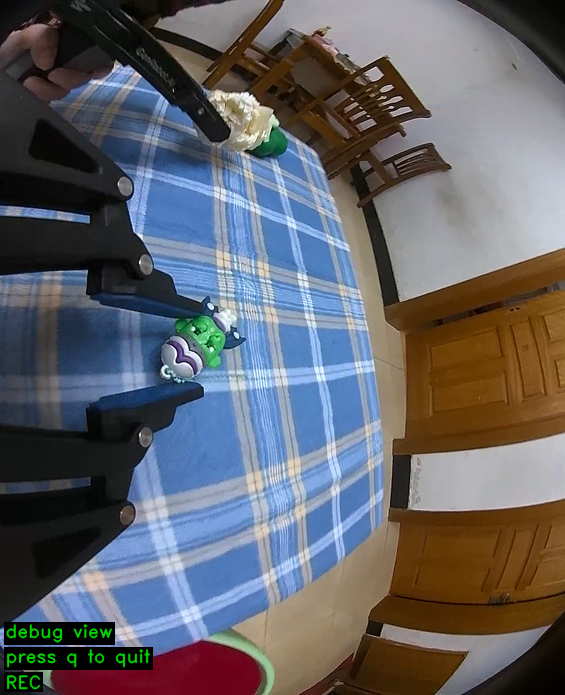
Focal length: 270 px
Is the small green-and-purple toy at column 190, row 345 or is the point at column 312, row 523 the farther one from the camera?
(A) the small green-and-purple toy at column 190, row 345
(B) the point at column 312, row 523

(B)

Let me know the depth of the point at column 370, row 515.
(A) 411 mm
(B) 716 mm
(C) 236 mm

(C)

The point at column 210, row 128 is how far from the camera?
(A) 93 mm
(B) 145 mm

(B)

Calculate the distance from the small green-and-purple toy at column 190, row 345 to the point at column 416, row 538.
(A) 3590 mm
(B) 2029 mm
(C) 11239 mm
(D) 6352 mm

(B)

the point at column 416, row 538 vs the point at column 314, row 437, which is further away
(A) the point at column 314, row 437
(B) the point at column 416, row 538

(B)

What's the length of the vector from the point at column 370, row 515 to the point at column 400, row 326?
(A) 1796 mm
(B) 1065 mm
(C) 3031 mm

(A)

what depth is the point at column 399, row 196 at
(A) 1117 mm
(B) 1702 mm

(B)

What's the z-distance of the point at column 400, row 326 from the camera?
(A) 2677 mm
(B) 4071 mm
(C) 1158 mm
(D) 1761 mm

(D)

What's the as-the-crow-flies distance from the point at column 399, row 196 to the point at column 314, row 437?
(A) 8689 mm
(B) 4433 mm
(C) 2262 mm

(C)

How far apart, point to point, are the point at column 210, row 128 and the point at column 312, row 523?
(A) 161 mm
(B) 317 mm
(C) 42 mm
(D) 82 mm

(B)

